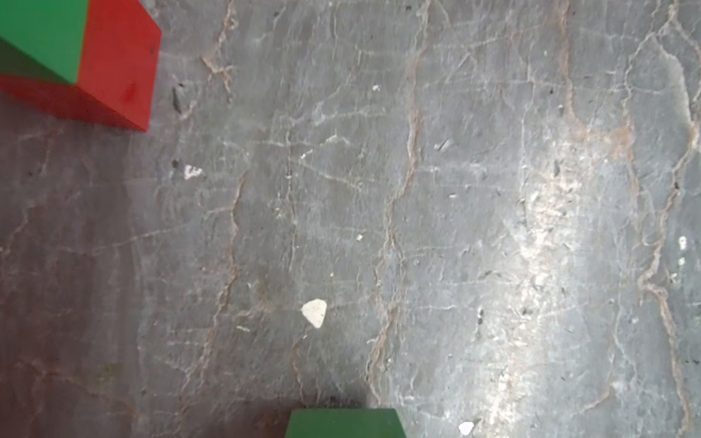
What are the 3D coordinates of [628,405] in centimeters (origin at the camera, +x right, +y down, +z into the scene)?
(9.6, 6.1, 13.9)

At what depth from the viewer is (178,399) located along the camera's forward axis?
0.435 feet

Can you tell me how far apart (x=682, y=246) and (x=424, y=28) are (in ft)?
0.371

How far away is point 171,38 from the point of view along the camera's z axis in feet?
0.464

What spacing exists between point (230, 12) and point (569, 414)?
171 millimetres

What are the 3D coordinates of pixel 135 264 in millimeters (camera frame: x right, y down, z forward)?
(-71, 15, 135)

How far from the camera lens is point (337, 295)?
0.451 ft

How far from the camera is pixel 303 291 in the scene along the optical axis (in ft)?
0.449

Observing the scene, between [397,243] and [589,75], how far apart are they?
0.279 ft

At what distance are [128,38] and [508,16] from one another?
12.0 cm

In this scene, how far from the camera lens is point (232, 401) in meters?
0.133

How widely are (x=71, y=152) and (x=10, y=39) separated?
0.060 m

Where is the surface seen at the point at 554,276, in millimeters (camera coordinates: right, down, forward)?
(70, 19, 141)

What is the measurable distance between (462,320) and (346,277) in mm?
42

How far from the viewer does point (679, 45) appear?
0.149 meters

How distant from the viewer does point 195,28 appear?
142mm

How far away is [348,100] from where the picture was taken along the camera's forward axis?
5.60 inches

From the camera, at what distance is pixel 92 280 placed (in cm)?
13.4
